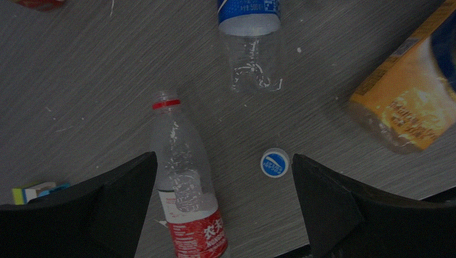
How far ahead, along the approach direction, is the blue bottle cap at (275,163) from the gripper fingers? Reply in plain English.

Counting only the direction the gripper points, the blue bottle cap at (275,163) is ahead of the jaw tips by 5.0 centimetres.

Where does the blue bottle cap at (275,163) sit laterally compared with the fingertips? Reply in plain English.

Lining my fingers up with the blue bottle cap at (275,163) takes a sideways move of 5.3 centimetres to the right.

